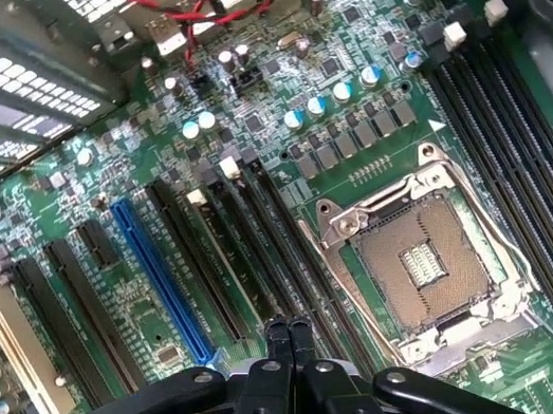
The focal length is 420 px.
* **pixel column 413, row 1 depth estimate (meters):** 0.20
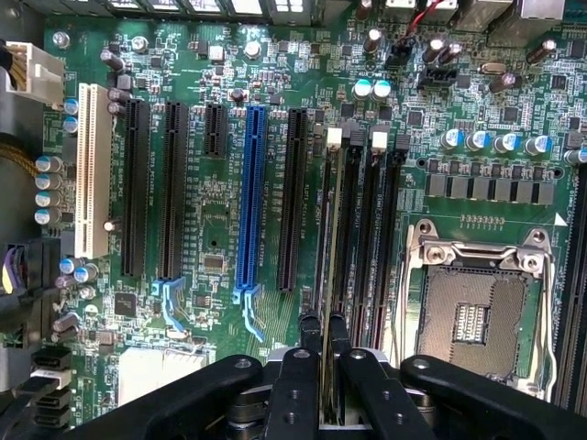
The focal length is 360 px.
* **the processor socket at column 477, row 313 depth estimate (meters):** 0.18
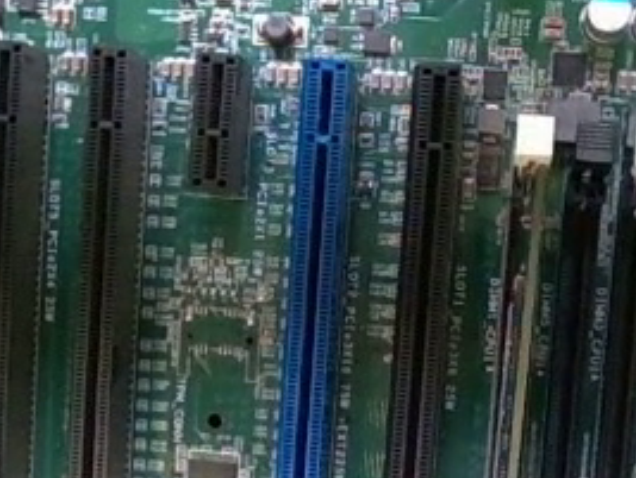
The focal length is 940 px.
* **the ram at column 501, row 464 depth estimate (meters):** 0.17
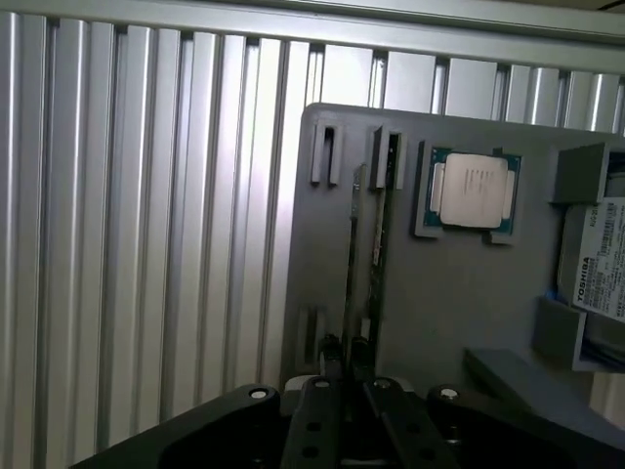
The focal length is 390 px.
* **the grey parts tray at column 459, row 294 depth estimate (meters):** 0.24
